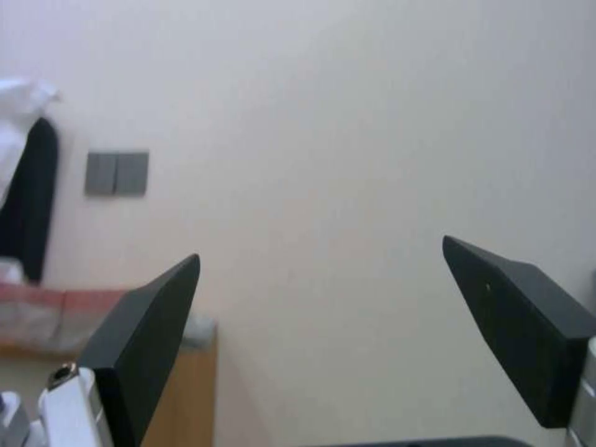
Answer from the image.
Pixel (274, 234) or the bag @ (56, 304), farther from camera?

pixel (274, 234)

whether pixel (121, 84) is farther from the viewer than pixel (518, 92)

yes

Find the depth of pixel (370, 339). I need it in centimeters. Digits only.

70.2

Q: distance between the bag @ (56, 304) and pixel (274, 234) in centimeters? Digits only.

45.0

